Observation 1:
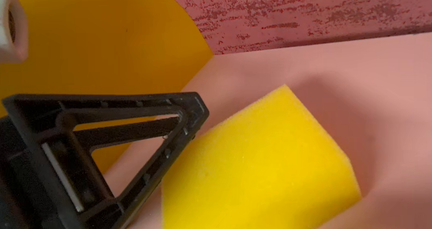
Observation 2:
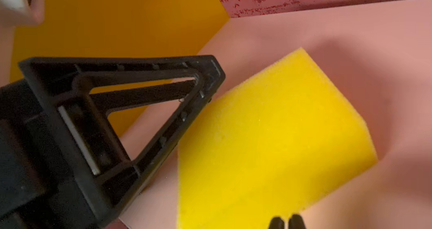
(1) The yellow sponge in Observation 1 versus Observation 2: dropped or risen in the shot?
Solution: dropped
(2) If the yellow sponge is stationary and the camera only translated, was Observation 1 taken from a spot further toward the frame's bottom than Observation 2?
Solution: no
